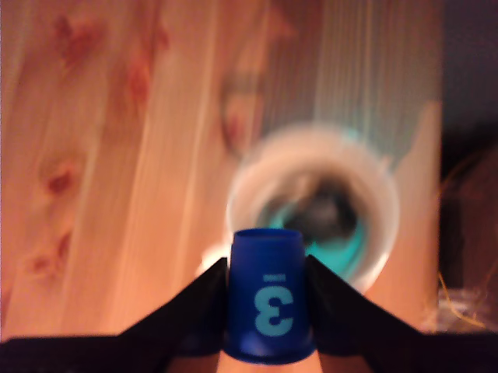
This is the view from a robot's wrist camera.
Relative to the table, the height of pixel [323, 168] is 22 millimetres.
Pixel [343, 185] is 20 millimetres above the table.
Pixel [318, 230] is 17 millimetres above the table.
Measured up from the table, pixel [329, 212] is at 19 millimetres.
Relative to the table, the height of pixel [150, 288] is 0 millimetres.
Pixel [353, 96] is 0 millimetres above the table.
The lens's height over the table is 253 millimetres.
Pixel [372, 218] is 15 millimetres above the table.
